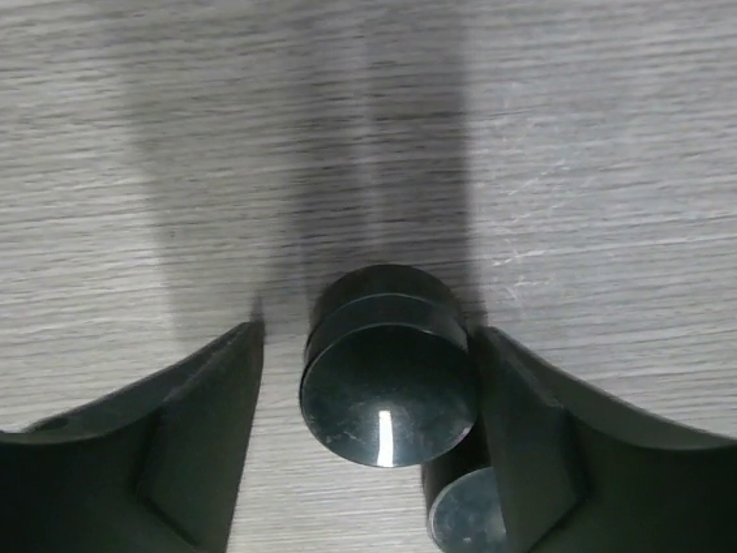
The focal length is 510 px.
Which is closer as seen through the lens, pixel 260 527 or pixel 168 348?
pixel 168 348

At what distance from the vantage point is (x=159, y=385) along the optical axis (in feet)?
0.321

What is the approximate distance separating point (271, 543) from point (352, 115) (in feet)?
0.528

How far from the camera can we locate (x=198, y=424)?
0.098m

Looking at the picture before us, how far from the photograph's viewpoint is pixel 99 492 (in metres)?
0.064

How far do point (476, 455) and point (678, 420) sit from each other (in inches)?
3.26

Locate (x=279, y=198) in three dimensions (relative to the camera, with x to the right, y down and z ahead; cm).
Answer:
(-2.3, -2.0, 13.4)

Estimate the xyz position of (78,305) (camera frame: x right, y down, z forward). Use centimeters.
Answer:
(-8.4, 0.9, 14.9)

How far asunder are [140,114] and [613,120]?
0.383ft

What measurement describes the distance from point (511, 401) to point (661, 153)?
0.247ft

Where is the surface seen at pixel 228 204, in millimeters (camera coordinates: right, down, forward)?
(-37, -19, 135)

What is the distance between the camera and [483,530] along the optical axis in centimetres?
13.9

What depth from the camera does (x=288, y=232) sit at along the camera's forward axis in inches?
5.45

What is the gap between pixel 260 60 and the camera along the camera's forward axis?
0.119 metres

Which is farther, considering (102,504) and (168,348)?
(168,348)

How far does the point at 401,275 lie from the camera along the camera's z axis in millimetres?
137

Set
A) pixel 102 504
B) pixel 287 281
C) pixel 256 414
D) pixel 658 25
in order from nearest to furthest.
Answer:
pixel 102 504, pixel 658 25, pixel 287 281, pixel 256 414

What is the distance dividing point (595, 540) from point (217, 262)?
11.1cm

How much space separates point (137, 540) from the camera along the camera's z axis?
0.075 meters

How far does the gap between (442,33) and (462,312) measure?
7.2 cm

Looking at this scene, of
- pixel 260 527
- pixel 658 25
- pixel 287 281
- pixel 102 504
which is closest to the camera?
pixel 102 504

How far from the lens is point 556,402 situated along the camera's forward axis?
8.9cm
